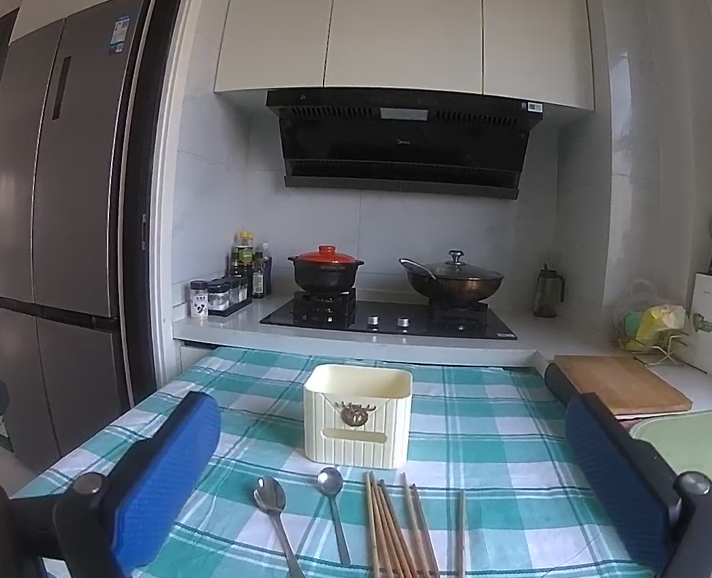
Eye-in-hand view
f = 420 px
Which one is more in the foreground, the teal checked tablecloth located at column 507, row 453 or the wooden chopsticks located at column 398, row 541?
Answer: Should be the wooden chopsticks.
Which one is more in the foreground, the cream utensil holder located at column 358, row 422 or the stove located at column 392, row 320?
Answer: Should be the cream utensil holder.
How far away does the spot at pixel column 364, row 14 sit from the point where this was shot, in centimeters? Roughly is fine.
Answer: About 113 centimeters from the camera.
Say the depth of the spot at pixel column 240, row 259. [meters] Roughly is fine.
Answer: About 1.51 meters.
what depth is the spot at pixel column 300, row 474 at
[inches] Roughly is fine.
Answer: 23 inches from the camera.
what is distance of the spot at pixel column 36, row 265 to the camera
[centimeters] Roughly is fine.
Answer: Roughly 114 centimeters.
